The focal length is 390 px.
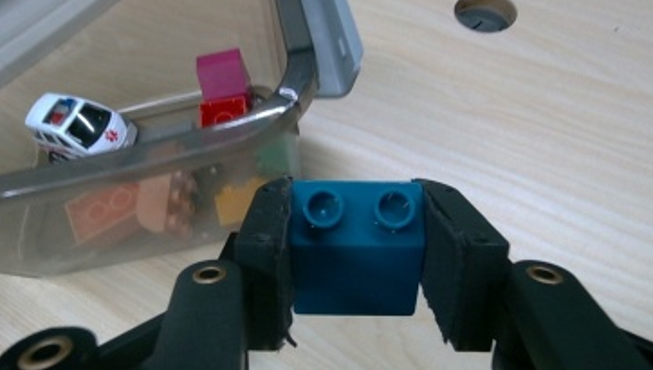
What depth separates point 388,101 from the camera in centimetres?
29.1

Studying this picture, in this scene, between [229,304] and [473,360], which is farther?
[473,360]

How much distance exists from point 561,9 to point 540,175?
0.158m

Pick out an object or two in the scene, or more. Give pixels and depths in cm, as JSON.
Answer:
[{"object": "blue brick", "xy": [354, 244], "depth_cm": 8.9}]

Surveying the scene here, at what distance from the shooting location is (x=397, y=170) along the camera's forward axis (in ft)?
0.869

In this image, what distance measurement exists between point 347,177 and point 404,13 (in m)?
0.162

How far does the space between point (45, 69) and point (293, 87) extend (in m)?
0.315

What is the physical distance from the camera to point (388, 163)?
0.268 metres

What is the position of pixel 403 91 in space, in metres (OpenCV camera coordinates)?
(0.057, -0.070, 0.294)

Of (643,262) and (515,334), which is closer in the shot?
(515,334)

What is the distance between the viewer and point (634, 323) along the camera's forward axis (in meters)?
0.213

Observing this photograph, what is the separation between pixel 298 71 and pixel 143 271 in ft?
0.589

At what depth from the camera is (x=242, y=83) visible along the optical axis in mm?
275

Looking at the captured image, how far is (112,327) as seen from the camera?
9.22 inches

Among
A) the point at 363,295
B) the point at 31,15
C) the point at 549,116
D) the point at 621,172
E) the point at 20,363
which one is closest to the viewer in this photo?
the point at 20,363

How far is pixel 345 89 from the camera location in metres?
0.171

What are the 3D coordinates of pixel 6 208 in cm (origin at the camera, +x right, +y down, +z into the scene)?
(-11.2, 0.8, 13.4)

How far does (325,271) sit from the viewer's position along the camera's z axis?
0.303 feet
